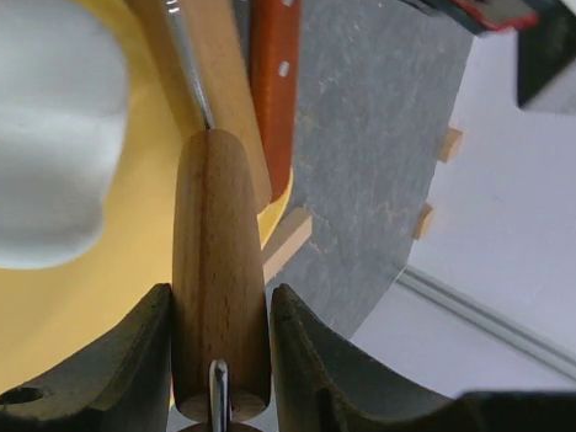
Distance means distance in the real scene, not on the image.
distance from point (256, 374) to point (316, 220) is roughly 32.4 centimetres
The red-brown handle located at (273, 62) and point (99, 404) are 19.2 centimetres apart.
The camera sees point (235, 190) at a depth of 15.8 centimetres.
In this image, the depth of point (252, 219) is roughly 15.6 centimetres.
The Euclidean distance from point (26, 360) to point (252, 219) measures 14.1 centimetres.
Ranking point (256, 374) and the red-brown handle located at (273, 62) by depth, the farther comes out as the red-brown handle located at (273, 62).
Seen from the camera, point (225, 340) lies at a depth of 12.1 centimetres.
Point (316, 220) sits 44.2 centimetres from the camera.
